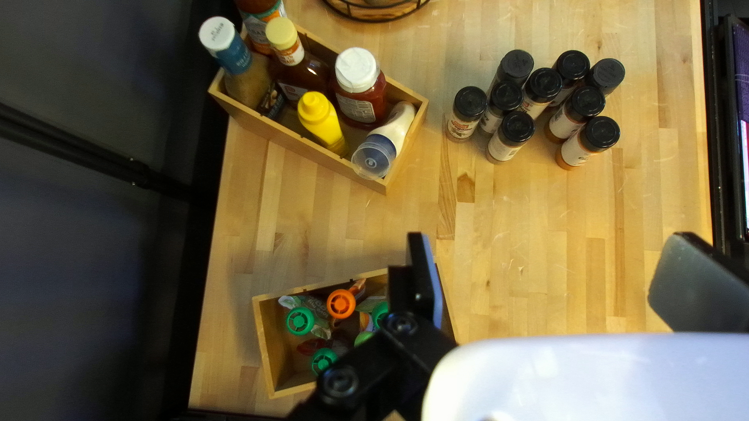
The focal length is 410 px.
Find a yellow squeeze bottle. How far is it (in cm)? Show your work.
Location: (318, 117)
Opposite edges: (313, 133), (336, 114)
Size in the image = sqrt((336 - 313)^2 + (133 - 114)^2) = 30 px
True size ≈ 3.9 cm
Depth = focal length * true size / size in the image = 410 * 3.9 / 30 = 53.3 cm
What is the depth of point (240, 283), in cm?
64.0
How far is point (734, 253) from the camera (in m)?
0.609
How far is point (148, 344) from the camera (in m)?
0.751
